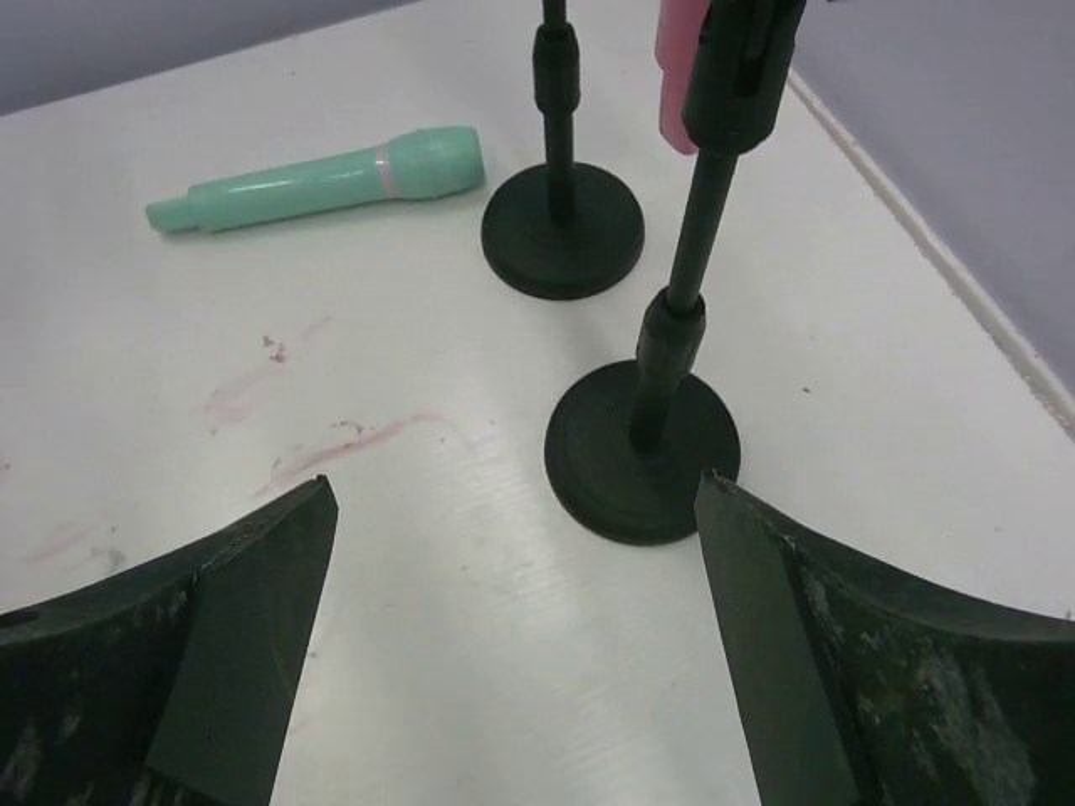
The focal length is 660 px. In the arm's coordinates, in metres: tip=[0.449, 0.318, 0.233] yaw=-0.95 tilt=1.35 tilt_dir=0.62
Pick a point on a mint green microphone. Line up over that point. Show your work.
Mint green microphone: at (430, 163)
Going straight down, the gripper lands at: (538, 636)
Gap right in the image ≈ -0.069 m
Gap up in the image ≈ 0.295 m
Image right, in the arm's axes = (cos(yaw), sin(yaw)) = (cos(-0.95), sin(-0.95)) = (0.582, -0.813)
Image up, in the arm's axes = (-sin(yaw), cos(yaw)) = (0.813, 0.582)
Move = gap right * image right + gap up * image up = -0.069 * (0.582, -0.813) + 0.295 * (0.813, 0.582) = (0.200, 0.228) m
Target = tip + move = (0.449, 0.318) + (0.200, 0.228) = (0.649, 0.546) m
Distance to move = sqrt(0.200^2 + 0.228^2) = 0.303 m
Lined up already (within 0.02 m)? 0.303 >= 0.02, so no
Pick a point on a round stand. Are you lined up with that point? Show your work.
Round stand: at (576, 259)
Going straight down, the gripper lands at: (538, 636)
Gap right in the image ≈ 0.027 m
Gap up in the image ≈ 0.228 m
Image right, in the arm's axes = (cos(yaw), sin(yaw)) = (cos(-0.95), sin(-0.95)) = (0.582, -0.813)
Image up, in the arm's axes = (-sin(yaw), cos(yaw)) = (0.813, 0.582)
Move = gap right * image right + gap up * image up = 0.027 * (0.582, -0.813) + 0.228 * (0.813, 0.582) = (0.201, 0.111) m
Target = tip + move = (0.449, 0.318) + (0.201, 0.111) = (0.650, 0.429) m
Distance to move = sqrt(0.201^2 + 0.111^2) = 0.230 m
Lined up (within 0.02 m)? 0.230 >= 0.02, so no
